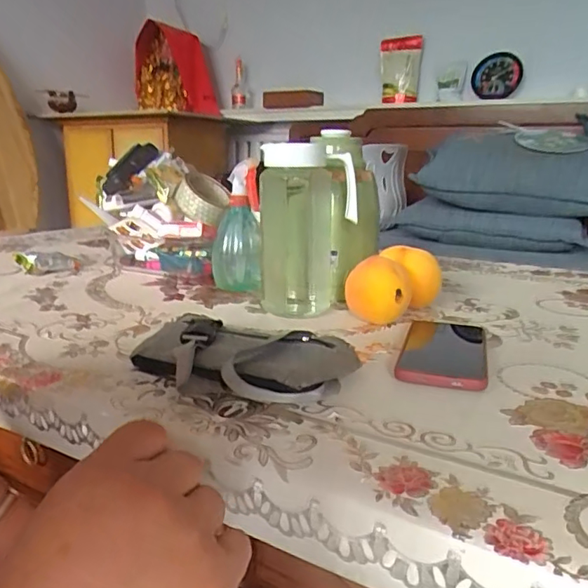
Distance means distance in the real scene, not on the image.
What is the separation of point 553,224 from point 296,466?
1424mm

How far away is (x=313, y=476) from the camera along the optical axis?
0.339 meters

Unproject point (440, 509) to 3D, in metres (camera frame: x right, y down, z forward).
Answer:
(0.084, 0.124, 0.307)

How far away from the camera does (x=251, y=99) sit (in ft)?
7.824

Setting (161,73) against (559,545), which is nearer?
(559,545)

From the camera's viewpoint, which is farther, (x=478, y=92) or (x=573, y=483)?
(x=478, y=92)

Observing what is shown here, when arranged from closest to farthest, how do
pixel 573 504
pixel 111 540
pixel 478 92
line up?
pixel 111 540, pixel 573 504, pixel 478 92

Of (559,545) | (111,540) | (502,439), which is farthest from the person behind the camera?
(502,439)

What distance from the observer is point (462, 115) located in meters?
2.004

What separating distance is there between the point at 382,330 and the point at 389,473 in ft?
0.896

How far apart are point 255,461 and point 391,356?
0.220m

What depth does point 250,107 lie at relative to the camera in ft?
7.924

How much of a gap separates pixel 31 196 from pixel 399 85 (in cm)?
147.8

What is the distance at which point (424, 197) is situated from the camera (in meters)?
1.549

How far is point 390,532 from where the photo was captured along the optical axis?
1.002 feet

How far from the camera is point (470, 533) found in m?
0.289

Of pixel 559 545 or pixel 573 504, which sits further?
pixel 573 504

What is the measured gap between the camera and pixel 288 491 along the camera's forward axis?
0.338 m

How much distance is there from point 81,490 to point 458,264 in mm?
855

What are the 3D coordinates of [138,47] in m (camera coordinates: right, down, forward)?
(-0.713, -1.131, 2.455)

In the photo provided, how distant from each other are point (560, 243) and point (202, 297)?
3.742 feet

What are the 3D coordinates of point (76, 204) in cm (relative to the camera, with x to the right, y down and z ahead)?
(-89.6, -36.9, 220.7)

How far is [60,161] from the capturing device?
7.470 feet
